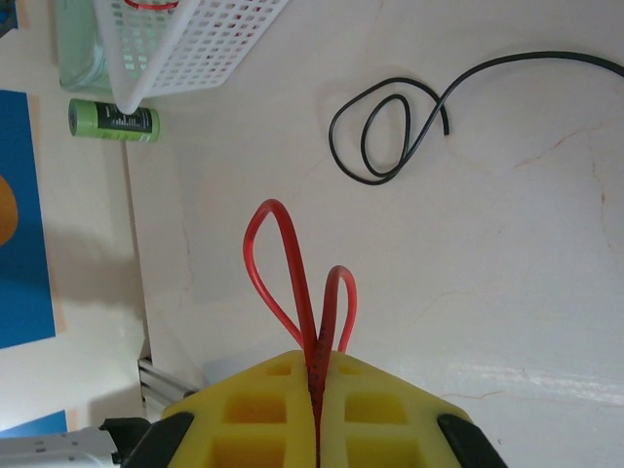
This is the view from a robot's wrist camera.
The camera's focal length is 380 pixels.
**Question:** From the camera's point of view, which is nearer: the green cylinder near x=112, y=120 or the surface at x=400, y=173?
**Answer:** surface at x=400, y=173

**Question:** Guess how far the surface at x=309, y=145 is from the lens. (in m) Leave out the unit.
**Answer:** 0.33

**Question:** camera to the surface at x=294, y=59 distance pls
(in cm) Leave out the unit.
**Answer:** 33

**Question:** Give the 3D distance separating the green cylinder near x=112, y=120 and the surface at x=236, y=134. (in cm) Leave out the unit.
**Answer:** 22

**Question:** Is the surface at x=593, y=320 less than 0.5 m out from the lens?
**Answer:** Yep

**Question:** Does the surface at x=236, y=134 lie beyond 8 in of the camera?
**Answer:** Yep

